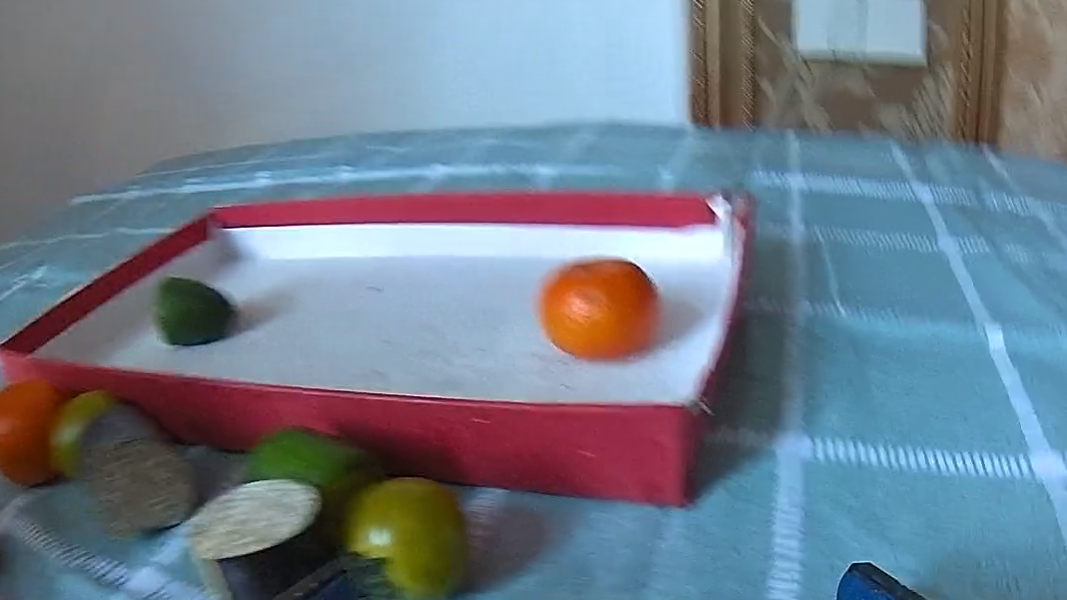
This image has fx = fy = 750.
1. Please compare the cut green fruit @ (192,311) and the red tray @ (446,428) and say which is nearer to the camera.
the red tray
2. Edge to edge, how wide is the small orange @ (597,306)?
45 millimeters
3. I'd like the distance from the camera to the small orange @ (597,306).
269 millimeters
